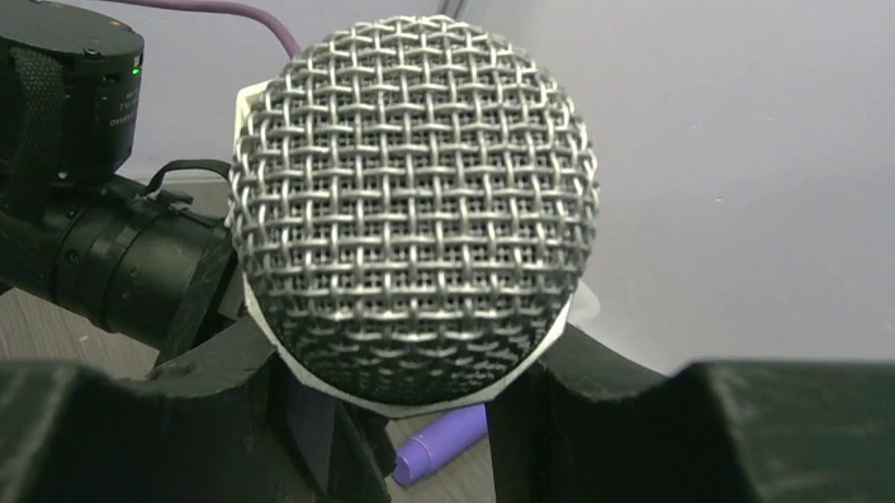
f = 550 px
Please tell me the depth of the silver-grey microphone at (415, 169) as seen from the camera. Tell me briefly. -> Close to 7.7 cm.
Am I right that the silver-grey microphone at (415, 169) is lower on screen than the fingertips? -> No.
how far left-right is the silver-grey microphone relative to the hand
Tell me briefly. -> 0.2 cm right to line up with the silver-grey microphone.
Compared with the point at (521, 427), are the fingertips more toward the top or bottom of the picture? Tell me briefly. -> The fingertips are closer to the top edge than the point at (521, 427).
